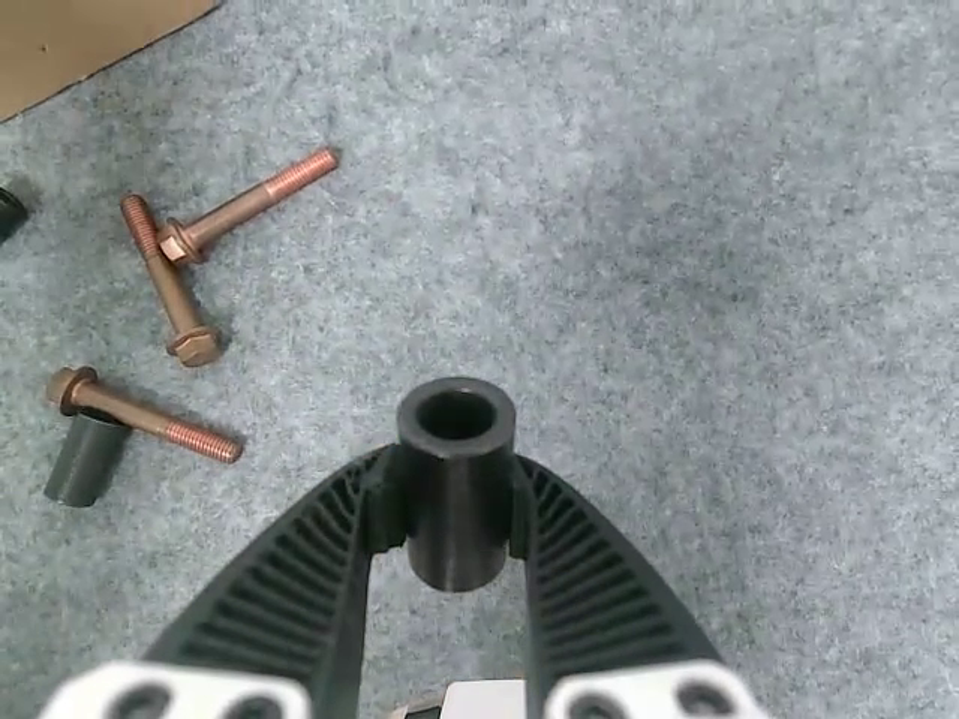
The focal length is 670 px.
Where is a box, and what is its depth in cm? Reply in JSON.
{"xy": [54, 41], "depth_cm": 25.7}
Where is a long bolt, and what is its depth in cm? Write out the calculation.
Pixel: (195, 343)
Edge pixels: (123, 214), (203, 364)
Size in the image = sqrt((203 - 123)^2 + (364 - 214)^2) = 170 px
Actual size: about 6.9 cm
Depth = focal length * actual size / size in the image = 670 * 6.9 / 170 = 27.2 cm
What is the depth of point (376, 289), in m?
0.271
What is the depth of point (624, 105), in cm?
27.3
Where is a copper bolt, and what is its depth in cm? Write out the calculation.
Pixel: (182, 240)
Edge pixels: (162, 251), (312, 182)
Size in the image = sqrt((312 - 162)^2 + (251 - 182)^2) = 165 px
Actual size: about 6.3 cm
Depth = focal length * actual size / size in the image = 670 * 6.3 / 165 = 25.6 cm
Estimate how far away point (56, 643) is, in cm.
26.4
